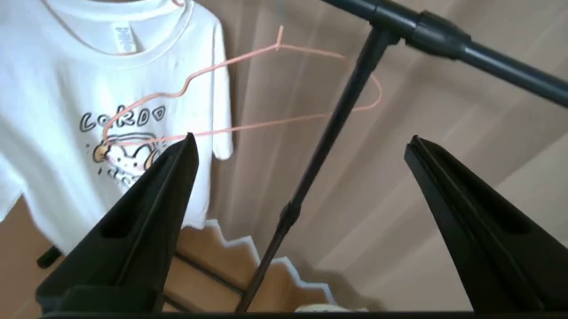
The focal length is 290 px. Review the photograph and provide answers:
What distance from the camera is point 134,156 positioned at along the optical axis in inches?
24.32

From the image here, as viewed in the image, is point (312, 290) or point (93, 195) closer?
point (93, 195)

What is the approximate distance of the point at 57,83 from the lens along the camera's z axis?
1.448 feet

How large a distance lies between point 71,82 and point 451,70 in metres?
0.628

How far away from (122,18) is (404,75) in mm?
482

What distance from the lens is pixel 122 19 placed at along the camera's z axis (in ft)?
1.434

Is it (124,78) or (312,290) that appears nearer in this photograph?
(124,78)

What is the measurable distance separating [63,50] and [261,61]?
35.1cm

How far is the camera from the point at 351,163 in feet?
2.374

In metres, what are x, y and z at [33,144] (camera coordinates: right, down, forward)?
(-0.416, -0.024, 0.476)

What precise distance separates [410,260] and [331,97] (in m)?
0.577

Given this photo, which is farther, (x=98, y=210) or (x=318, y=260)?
(x=318, y=260)

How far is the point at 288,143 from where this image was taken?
78.7 centimetres

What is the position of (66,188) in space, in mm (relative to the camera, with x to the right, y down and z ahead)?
(-438, 60, 579)

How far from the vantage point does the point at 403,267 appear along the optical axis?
894mm

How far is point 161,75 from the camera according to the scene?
1.762ft

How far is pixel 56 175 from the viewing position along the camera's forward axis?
0.540 meters

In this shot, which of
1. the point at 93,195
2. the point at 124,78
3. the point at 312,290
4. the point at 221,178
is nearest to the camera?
the point at 124,78

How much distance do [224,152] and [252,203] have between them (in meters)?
0.376

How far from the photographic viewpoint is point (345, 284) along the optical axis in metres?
1.127

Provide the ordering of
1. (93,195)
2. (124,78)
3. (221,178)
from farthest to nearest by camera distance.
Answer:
(221,178) → (93,195) → (124,78)

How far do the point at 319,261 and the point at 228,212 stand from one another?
1.302 feet

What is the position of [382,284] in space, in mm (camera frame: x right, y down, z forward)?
(360, 450, 1016)
